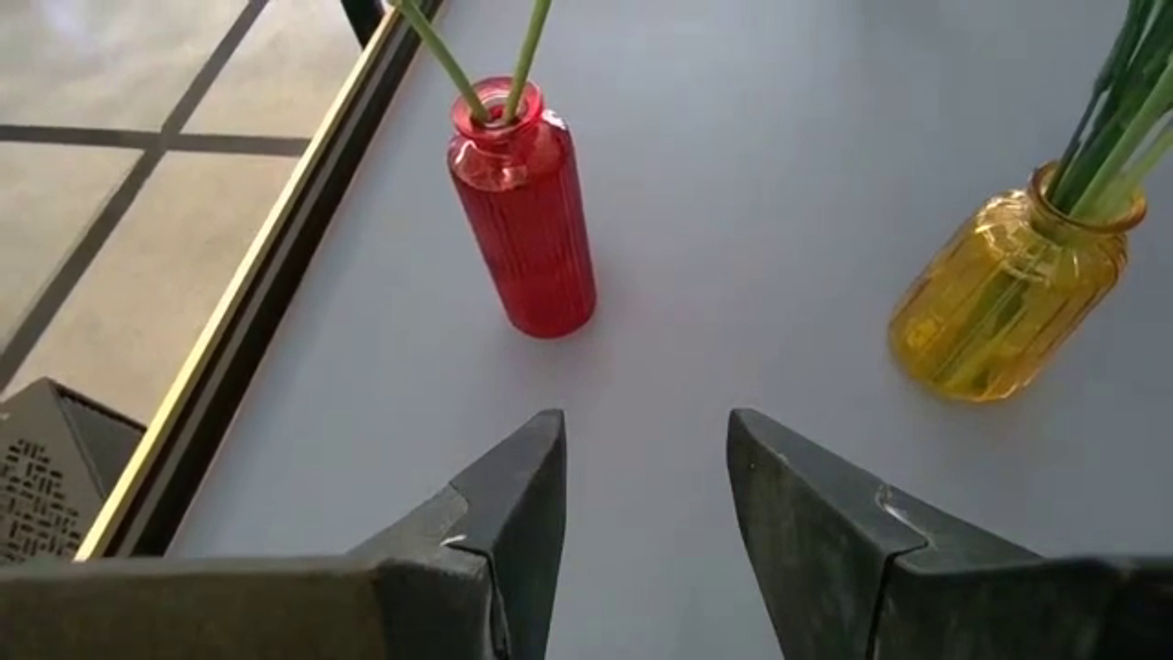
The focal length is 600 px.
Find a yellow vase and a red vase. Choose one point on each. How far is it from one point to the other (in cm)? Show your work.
Yellow vase: pixel (1003, 294), depth ≈ 23.5 cm
Red vase: pixel (510, 158), depth ≈ 22.8 cm
Gap across the image ≈ 20.3 cm
Depth gap = 23.5 - 22.8 = 0.7 cm
Total distance = √(gap across the image² + depth gap²) = √(20.3² + 0.7²) = 20.3 cm
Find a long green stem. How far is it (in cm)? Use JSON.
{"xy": [515, 88], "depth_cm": 21.2}
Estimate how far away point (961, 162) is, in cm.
36.0
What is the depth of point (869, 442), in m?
0.28
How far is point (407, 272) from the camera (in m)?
0.36
